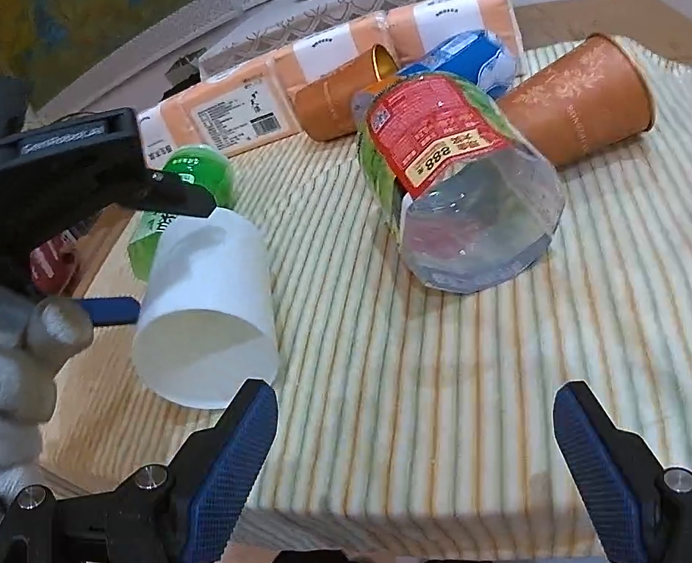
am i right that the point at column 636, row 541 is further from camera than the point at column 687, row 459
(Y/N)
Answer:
N.
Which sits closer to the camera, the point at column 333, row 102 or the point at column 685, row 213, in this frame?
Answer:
The point at column 685, row 213.
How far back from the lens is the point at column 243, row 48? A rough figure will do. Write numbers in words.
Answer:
Forty-two inches.
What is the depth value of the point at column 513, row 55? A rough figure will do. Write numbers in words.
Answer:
Twelve inches.
